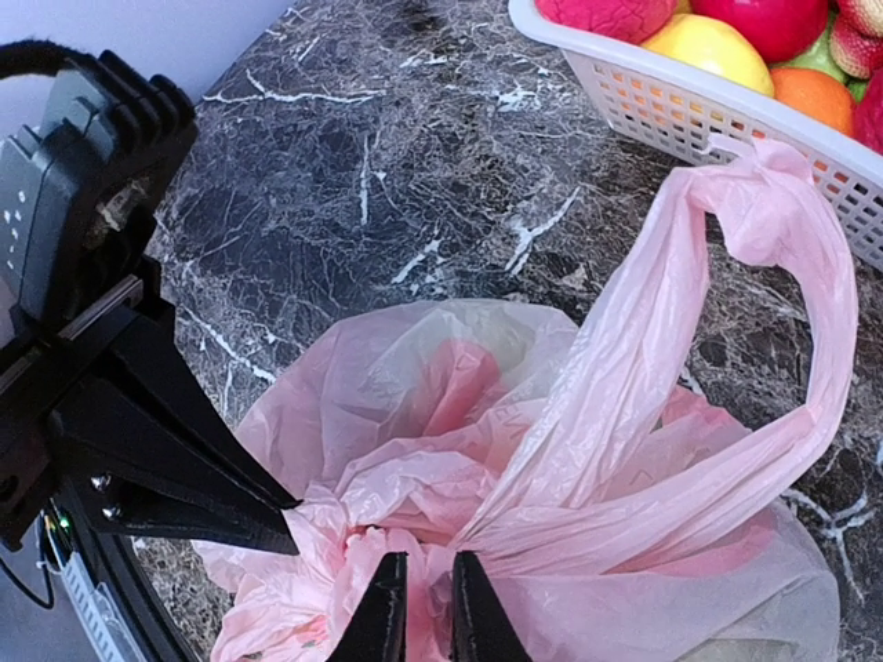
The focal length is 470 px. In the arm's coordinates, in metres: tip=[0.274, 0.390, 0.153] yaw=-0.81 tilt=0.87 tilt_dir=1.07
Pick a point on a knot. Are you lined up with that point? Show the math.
Knot: pixel (345, 530)
Where the gripper would land, going straight down: (436, 569)
Gap right in the picture ≈ -0.030 m
Gap up in the picture ≈ 0.008 m
Picture right, in the arm's axes = (cos(yaw), sin(yaw)) = (cos(-0.81), sin(-0.81)) = (0.689, -0.724)
Picture up, in the arm's axes = (-sin(yaw), cos(yaw)) = (0.724, 0.689)
Move = gap right × picture right + gap up × picture up = -0.030 × (0.689, -0.724) + 0.008 × (0.724, 0.689) = (-0.015, 0.027) m
Target = tip + move = (0.274, 0.390) + (-0.015, 0.027) = (0.259, 0.417) m
Distance to move = √((-0.015)² + 0.027²) = 0.031 m
Lined up (within 0.02 m)? 0.031 ≥ 0.02, so no
